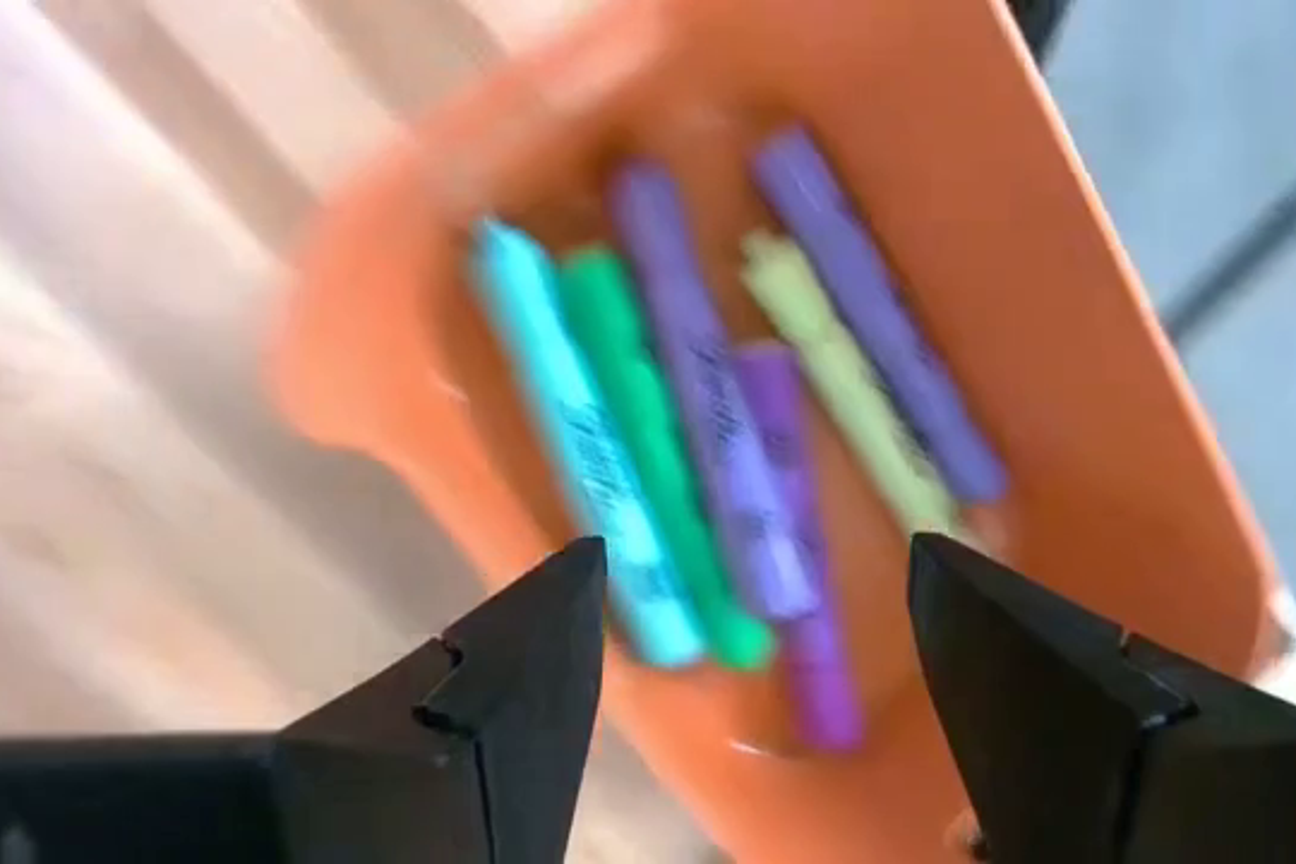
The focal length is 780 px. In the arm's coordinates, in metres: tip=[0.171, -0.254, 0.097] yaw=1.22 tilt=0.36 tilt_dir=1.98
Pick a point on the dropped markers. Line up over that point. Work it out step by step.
Dropped markers: at (738, 457)
Spot straight below the gripper: (641, 466)
Gap right in the image ≈ 0.025 m
Gap up in the image ≈ 0.002 m
Image right, in the arm's axes = (cos(yaw), sin(yaw)) = (cos(1.22), sin(1.22)) = (0.344, 0.939)
Image up, in the arm's axes = (-sin(yaw), cos(yaw)) = (-0.939, 0.344)
Move = gap right · image right + gap up · image up = 0.025 · (0.344, 0.939) + 0.002 · (-0.939, 0.344) = (0.007, 0.024) m
Goal = tip + move = (0.171, -0.254) + (0.007, 0.024) = (0.178, -0.230) m
Length of the move = √(0.007² + 0.024²) = 0.025 m
Lined up already (within 0.02 m)? 0.025 ≥ 0.02, so no
